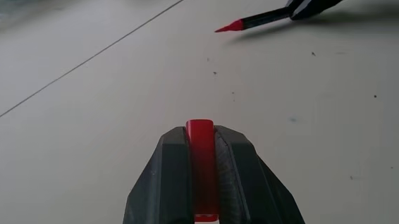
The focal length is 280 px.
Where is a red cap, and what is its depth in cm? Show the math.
Position in the image: (201, 156)
Edges: (199, 119), (205, 221)
Apparent span = √((205 - 199)² + (221 - 119)²) = 102 px
True span ≈ 3.2 cm
Depth = focal length × true span / apparent span = 280 × 3.2 / 102 = 8.8 cm
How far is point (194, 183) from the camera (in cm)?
8.2
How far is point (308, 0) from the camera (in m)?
0.26
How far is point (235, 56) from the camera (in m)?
0.25
